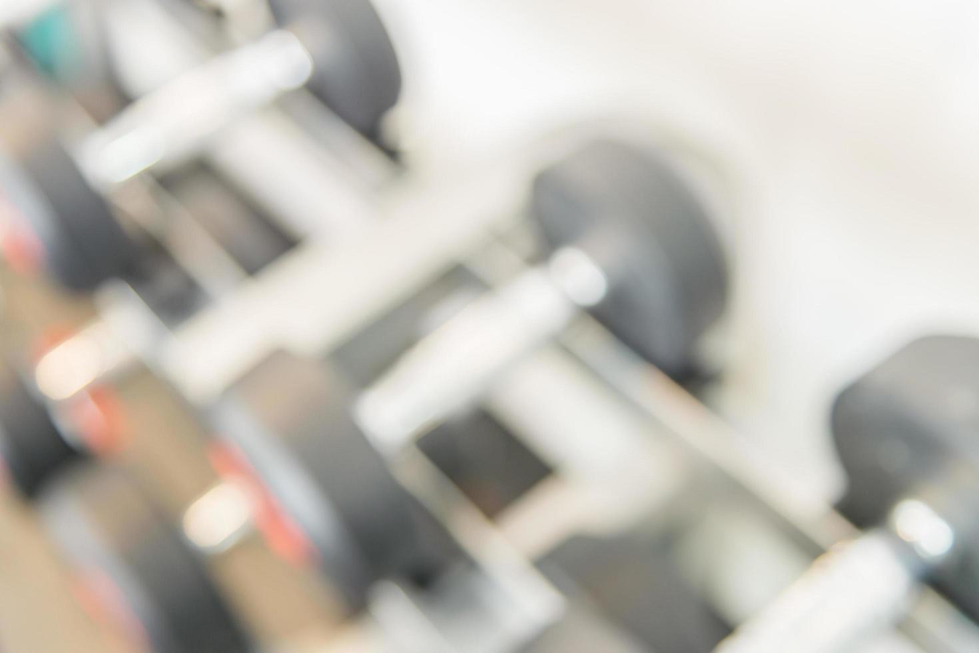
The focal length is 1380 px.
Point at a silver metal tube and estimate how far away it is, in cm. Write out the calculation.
Pixel: (193, 108)
Opposite edges: (83, 169), (302, 48)
Apparent size = sqrt((302 - 83)**2 + (169 - 48)**2) = 250 px
Actual size ~ 13.7 cm
Distance = focal length * actual size / apparent size = 1380 * 13.7 / 250 = 75.6 cm
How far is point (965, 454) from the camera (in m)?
0.54
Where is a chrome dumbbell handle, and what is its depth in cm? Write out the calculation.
Pixel: (477, 348)
Opposite edges: (365, 431), (593, 262)
Apparent size = sqrt((593 - 365)**2 + (431 - 262)**2) = 284 px
Actual size ~ 12.8 cm
Distance = focal length * actual size / apparent size = 1380 * 12.8 / 284 = 62.2 cm
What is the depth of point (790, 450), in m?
0.80
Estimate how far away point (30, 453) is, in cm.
74.4
